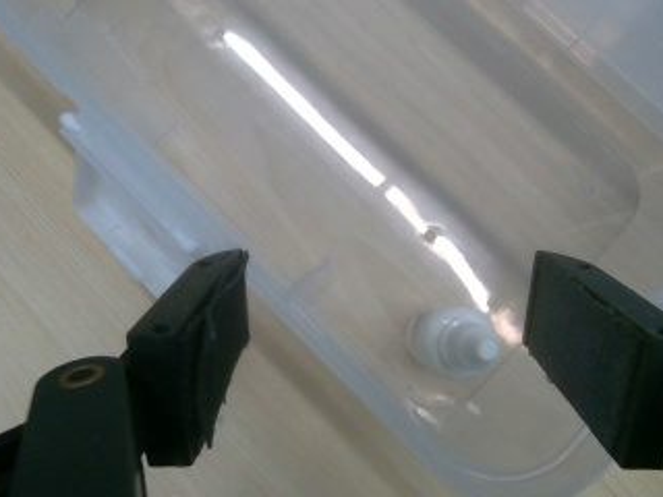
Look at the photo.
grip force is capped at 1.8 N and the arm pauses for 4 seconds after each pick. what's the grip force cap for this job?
1.8 N
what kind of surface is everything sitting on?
a light wood-grain surface
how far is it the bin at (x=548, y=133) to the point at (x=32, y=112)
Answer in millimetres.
284
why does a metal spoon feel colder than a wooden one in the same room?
metal conducts heat away from your hand faster than wood does.
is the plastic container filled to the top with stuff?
no, it's nearly empty, with just a small item or so inside.
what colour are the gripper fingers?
black
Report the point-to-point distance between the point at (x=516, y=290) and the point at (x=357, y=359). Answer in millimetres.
91
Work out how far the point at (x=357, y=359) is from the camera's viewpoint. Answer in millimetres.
229
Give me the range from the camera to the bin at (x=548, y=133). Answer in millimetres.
244
